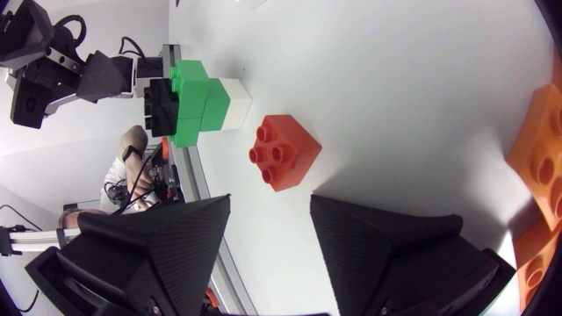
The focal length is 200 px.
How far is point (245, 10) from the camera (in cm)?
14.6
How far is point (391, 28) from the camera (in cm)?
6.3
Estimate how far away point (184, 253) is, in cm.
6.8
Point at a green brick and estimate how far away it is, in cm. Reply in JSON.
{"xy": [217, 104], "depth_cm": 13.9}
